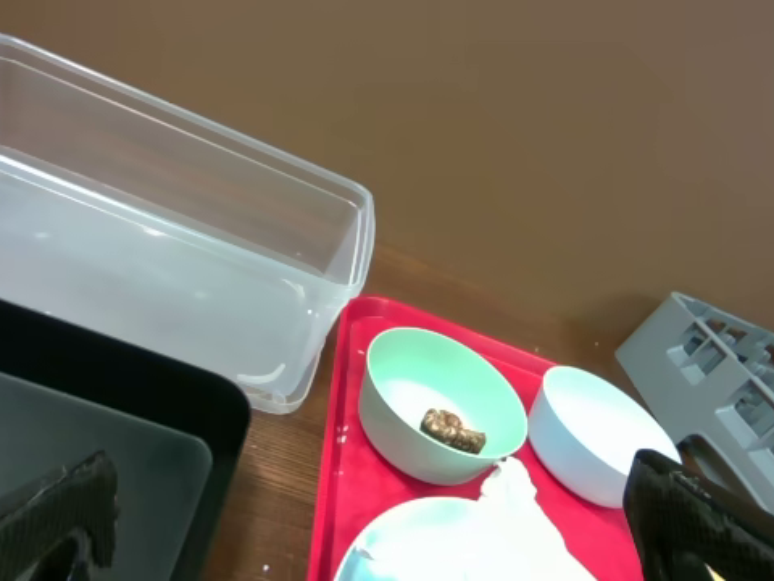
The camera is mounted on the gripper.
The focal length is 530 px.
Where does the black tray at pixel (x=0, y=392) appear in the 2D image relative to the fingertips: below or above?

Above

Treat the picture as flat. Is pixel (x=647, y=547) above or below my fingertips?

Below

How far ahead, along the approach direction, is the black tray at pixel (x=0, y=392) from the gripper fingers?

14.5 centimeters

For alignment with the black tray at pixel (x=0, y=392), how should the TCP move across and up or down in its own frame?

Left by 19.3 centimeters, down by 9.2 centimeters

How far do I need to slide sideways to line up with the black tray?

Left by 19.3 centimeters

